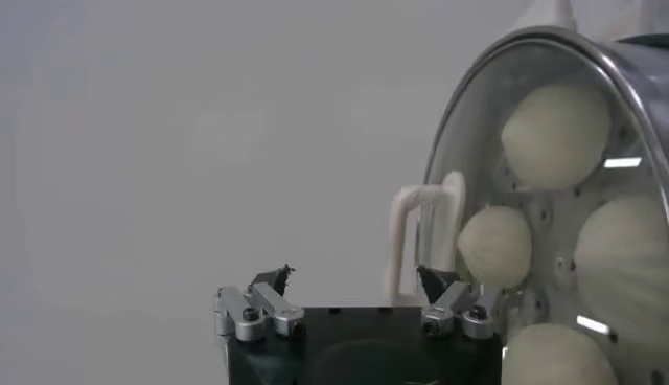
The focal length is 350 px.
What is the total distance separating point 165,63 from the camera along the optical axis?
0.492 m

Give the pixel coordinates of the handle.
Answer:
(425, 235)

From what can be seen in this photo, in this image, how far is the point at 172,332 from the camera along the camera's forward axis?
1.664 feet

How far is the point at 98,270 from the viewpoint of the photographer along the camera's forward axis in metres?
0.504

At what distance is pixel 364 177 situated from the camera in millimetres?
498

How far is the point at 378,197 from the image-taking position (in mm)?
500

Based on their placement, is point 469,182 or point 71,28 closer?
point 469,182

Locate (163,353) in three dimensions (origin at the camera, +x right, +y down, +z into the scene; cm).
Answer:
(-25.7, 23.6, 50.8)

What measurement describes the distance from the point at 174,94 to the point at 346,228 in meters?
0.315

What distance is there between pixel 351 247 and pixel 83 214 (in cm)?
39.8

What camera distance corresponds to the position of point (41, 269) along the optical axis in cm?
50.2

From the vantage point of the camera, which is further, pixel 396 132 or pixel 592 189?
pixel 396 132

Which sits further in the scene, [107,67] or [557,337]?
[107,67]

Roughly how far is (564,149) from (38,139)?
0.651 metres

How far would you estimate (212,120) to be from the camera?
0.494m

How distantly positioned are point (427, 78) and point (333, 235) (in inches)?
10.62

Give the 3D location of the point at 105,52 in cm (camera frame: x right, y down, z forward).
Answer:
(-33.5, -20.4, 49.4)

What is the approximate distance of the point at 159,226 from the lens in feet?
1.649
